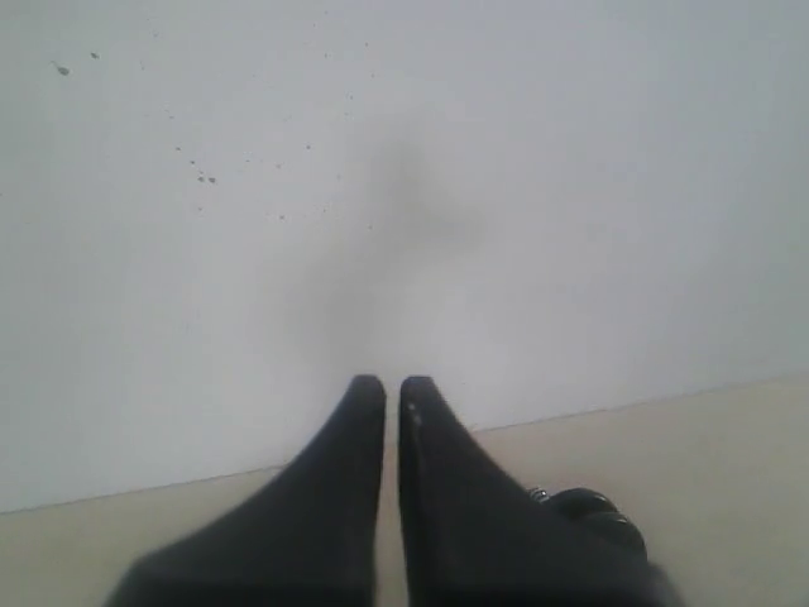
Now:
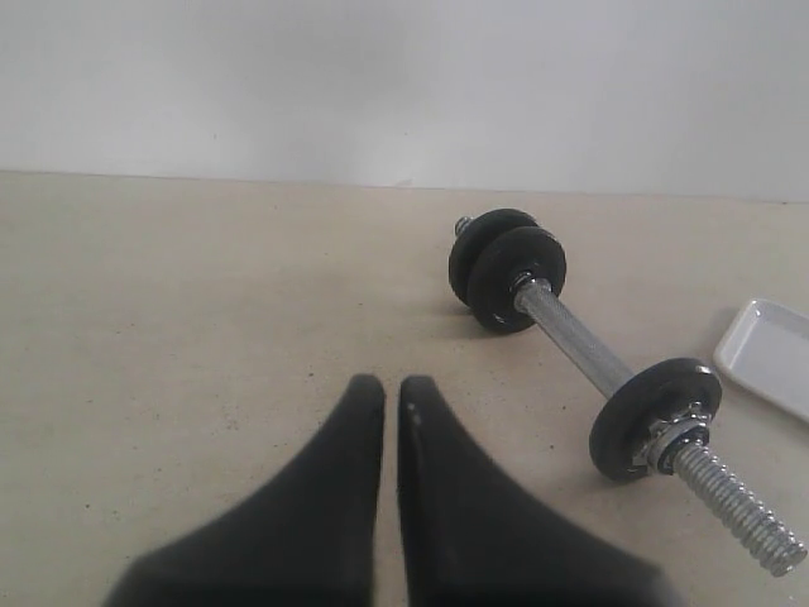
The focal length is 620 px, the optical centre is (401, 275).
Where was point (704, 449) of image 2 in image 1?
out of view
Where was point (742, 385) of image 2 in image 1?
out of view
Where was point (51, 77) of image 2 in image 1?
[144, 414]
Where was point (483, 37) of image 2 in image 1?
[521, 294]
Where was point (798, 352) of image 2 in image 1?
out of view
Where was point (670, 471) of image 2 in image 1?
out of view
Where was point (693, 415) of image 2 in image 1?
out of view
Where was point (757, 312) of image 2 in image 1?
out of view
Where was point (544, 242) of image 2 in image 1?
[614, 531]
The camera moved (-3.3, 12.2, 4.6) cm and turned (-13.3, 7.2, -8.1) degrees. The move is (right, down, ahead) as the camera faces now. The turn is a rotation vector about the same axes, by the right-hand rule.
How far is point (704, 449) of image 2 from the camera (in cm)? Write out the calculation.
In image 1: out of view, so can't triangulate
Depth ≈ 35.6 cm
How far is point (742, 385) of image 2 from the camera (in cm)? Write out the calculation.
In image 1: out of view, so can't triangulate
Depth ≈ 52.5 cm
